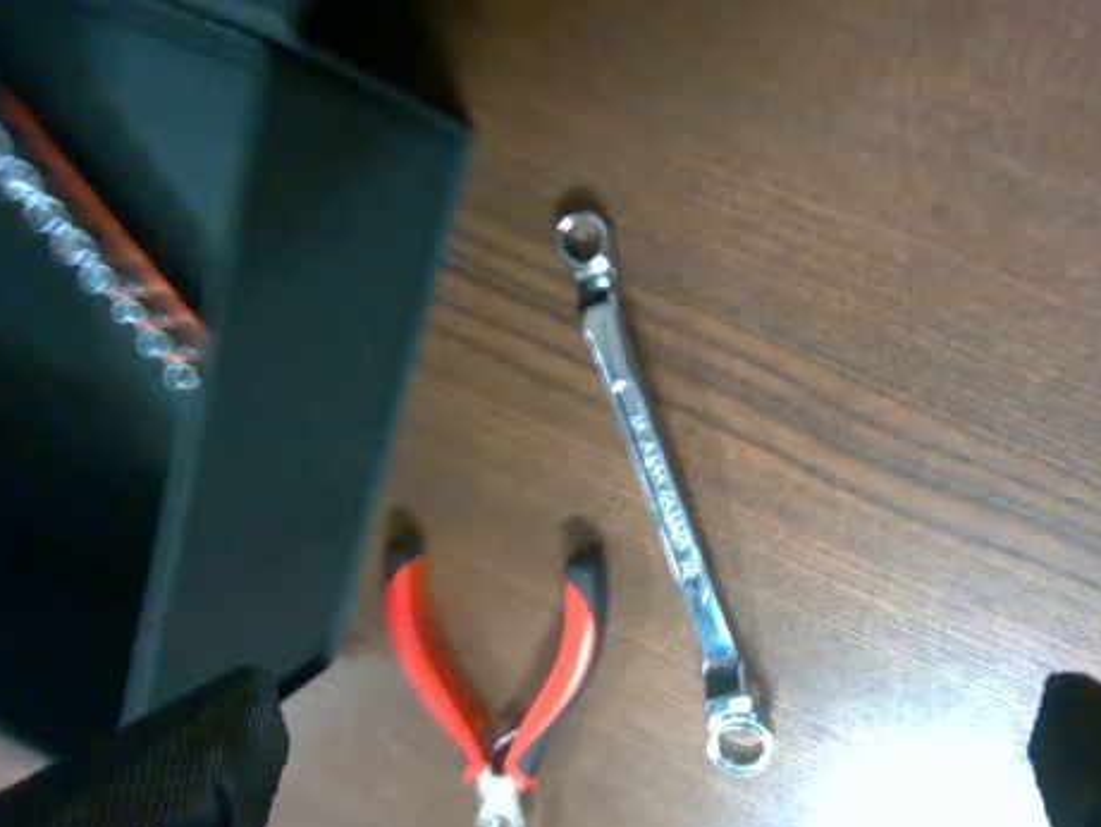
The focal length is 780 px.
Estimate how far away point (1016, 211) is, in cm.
19.5
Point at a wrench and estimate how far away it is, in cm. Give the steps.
Location: (741, 742)
Endpoints: (581, 211), (748, 774)
Apparent span = √((748 - 581)² + (774 - 211)²) = 587 px
Actual span ≈ 16.9 cm
Distance = focal length × actual span / apparent span = 780 × 16.9 / 587 = 22.5 cm
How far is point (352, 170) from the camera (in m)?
0.18
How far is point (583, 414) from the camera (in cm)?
22.8
